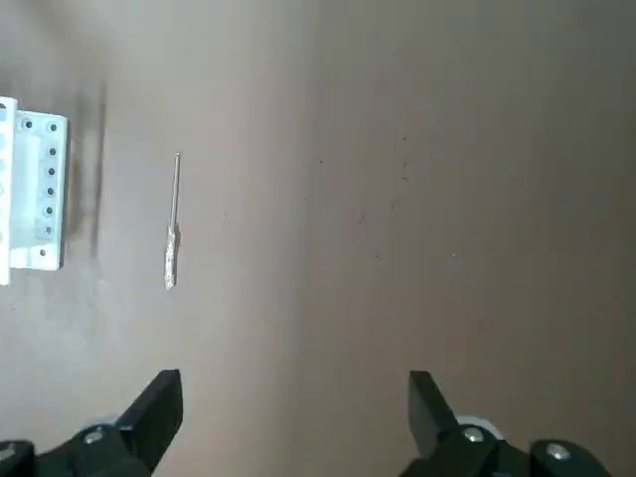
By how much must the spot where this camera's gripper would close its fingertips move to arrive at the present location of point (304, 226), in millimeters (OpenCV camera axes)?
(-13, -75, 398)

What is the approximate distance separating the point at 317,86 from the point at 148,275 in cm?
36.2

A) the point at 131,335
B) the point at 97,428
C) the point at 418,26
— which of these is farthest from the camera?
the point at 131,335

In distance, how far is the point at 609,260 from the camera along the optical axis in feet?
1.851

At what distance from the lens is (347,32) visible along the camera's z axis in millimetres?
528

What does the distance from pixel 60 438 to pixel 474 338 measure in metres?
0.644

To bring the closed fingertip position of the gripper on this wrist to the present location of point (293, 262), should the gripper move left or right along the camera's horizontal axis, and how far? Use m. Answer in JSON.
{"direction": "left", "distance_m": 0.029}

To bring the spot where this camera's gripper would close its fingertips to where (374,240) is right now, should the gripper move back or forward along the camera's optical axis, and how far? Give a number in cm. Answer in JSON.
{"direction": "forward", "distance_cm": 40.1}

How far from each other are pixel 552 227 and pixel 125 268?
2.048 feet

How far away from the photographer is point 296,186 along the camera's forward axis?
54.8 cm

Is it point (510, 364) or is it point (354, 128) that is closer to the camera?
point (354, 128)

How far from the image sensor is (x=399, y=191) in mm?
551

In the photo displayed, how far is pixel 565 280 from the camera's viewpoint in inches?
22.30

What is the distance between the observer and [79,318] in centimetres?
56.2

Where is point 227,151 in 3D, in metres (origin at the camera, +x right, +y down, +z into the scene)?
(-0.130, -0.125, 0.542)

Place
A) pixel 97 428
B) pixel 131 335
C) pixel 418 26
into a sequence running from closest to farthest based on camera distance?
pixel 97 428, pixel 418 26, pixel 131 335

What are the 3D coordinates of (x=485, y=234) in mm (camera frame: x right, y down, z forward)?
(242, -9, 558)

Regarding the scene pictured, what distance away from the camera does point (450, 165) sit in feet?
1.798

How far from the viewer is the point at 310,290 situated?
0.563 m

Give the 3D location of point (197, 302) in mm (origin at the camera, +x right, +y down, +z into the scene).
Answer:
(-179, 91, 562)

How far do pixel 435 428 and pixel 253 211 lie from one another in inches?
18.57

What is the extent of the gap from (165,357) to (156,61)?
424 millimetres

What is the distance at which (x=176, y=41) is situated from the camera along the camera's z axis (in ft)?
1.726

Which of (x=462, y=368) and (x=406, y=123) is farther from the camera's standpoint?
(x=462, y=368)

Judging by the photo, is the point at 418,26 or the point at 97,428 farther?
the point at 418,26

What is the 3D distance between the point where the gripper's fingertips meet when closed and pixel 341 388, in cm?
45.6

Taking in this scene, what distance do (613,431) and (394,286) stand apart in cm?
41.4
